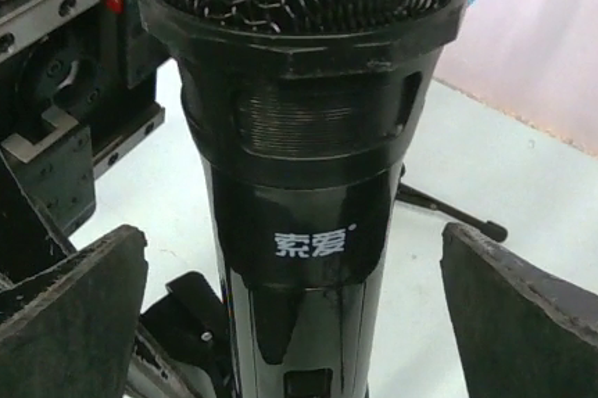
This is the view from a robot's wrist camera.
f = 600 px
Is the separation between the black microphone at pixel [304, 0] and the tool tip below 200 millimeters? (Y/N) Y
